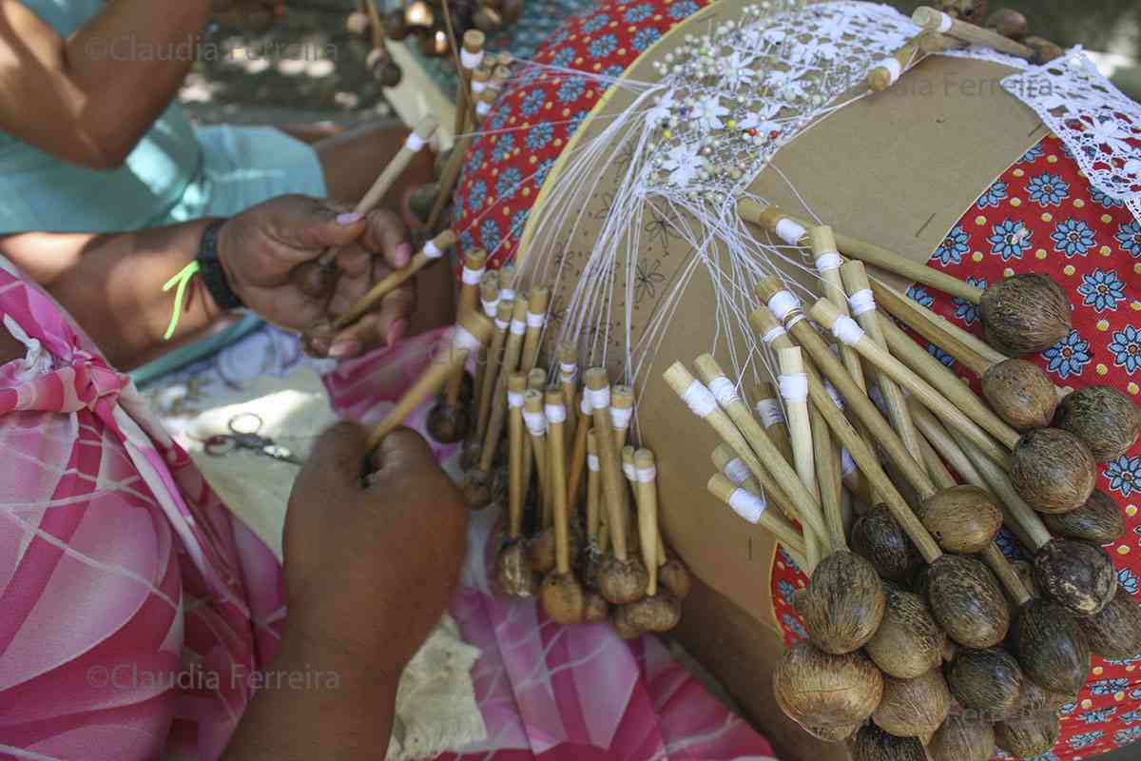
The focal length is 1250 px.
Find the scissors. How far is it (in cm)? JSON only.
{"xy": [247, 439], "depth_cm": 79.8}
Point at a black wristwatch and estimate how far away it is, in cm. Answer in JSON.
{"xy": [216, 269], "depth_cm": 80.7}
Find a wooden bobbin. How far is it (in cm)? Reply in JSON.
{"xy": [388, 177], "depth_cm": 73.0}
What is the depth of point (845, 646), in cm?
50.0
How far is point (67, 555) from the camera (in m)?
0.55
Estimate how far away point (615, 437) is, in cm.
64.9
